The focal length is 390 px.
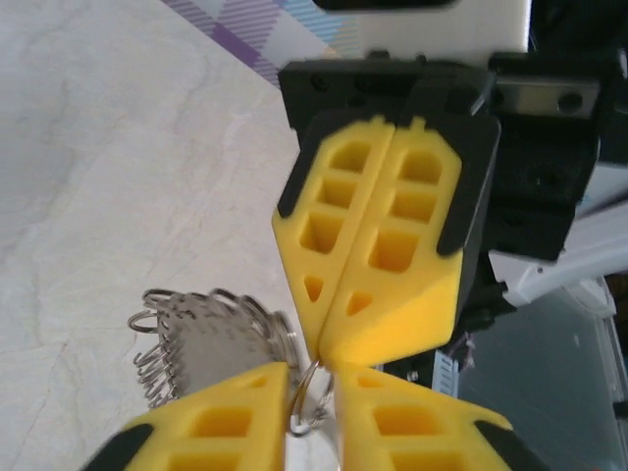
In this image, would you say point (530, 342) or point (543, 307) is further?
point (543, 307)

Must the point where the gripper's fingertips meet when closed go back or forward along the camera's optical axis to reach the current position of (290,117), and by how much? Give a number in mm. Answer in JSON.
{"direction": "forward", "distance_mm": 50}

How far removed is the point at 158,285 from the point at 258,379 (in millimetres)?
327

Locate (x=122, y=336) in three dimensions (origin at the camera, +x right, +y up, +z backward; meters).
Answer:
(-0.165, -0.088, -0.339)

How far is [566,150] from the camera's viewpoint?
4.51 inches

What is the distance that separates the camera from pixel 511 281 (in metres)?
0.396

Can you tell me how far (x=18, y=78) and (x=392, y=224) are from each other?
480 millimetres

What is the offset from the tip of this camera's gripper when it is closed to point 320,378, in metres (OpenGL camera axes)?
(0.002, -0.002, -0.008)

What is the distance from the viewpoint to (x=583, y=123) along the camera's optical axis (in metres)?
0.110

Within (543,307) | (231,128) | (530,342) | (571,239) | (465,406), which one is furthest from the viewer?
(543,307)

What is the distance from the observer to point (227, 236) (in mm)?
443

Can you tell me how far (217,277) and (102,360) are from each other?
0.438ft

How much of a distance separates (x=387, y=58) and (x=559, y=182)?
0.066m

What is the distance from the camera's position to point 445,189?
9.1 centimetres

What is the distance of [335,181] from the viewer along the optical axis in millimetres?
102

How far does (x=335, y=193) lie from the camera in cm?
10.4

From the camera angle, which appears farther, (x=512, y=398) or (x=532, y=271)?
(x=512, y=398)

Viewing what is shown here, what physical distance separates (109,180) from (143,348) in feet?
0.595

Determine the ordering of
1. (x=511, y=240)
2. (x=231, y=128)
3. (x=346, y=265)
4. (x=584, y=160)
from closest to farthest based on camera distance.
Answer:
(x=346, y=265)
(x=584, y=160)
(x=511, y=240)
(x=231, y=128)

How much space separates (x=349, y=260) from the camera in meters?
0.092

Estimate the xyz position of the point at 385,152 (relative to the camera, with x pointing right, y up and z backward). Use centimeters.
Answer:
(2.0, 2.2, -10.1)

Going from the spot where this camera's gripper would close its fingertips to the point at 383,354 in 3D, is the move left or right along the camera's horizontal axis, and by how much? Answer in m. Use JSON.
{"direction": "right", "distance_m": 0.017}

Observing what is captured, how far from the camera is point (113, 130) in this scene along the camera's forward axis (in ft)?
1.420

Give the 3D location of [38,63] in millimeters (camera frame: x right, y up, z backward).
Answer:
(-300, 193, -424)

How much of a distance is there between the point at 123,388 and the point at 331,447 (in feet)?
0.684

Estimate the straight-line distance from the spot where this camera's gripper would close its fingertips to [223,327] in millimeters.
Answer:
40
